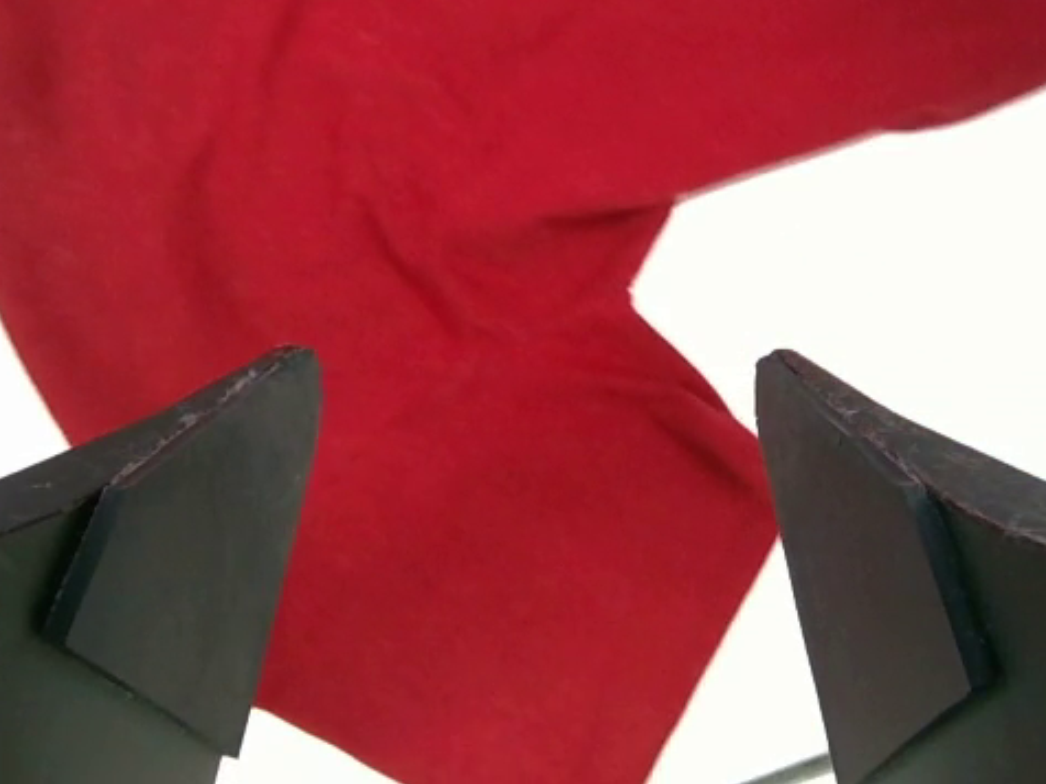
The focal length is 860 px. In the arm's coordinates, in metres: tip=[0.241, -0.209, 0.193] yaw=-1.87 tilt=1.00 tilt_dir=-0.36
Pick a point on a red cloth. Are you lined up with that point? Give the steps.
Red cloth: at (348, 47)
Where the gripper would land if it went straight down: (510, 368)
Error right in the picture ≈ -0.062 m
Error up in the picture ≈ 0.121 m
Picture right, in the arm's axes = (cos(yaw), sin(yaw)) = (cos(-1.87), sin(-1.87)) = (-0.295, -0.956)
Picture up, in the arm's axes = (-sin(yaw), cos(yaw)) = (0.956, -0.295)
Move = error right * picture right + error up * picture up = -0.062 * (-0.295, -0.956) + 0.121 * (0.956, -0.295) = (0.134, 0.024) m
Target = tip + move = (0.241, -0.209) + (0.134, 0.024) = (0.375, -0.185) m
Distance to move = sqrt(0.134^2 + 0.024^2) = 0.136 m
Lined up (within 0.02 m)? 0.136 >= 0.02, so no
